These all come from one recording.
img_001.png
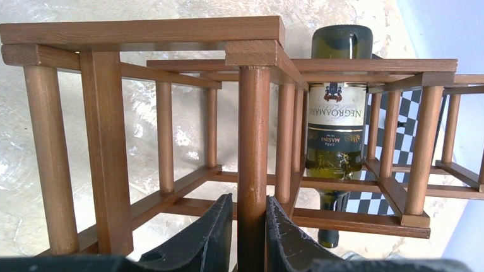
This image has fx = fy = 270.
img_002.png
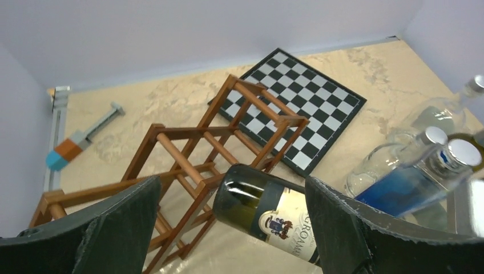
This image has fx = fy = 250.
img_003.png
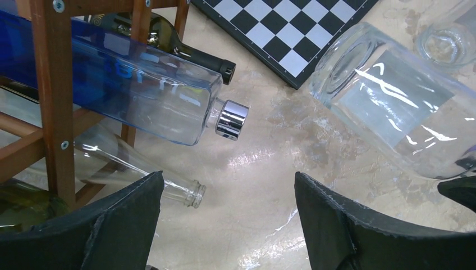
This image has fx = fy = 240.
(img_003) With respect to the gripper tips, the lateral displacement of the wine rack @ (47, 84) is 12 centimetres to the left.
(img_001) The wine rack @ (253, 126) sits 11 centimetres from the camera.
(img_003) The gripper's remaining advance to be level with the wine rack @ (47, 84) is 5 centimetres.
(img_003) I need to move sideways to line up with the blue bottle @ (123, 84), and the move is 9 centimetres to the left.
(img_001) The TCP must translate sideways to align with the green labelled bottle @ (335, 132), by 10 centimetres to the right.
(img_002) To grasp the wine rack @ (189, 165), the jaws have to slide left.
